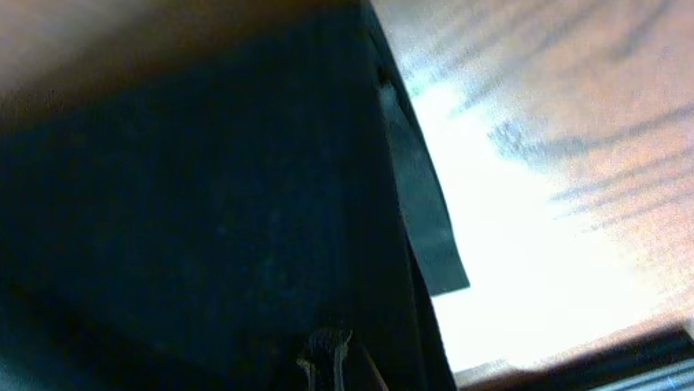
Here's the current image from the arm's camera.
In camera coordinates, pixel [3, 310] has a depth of 183 millimeters.
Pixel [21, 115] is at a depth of 165 millimeters.
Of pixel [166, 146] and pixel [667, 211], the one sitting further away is pixel [667, 211].
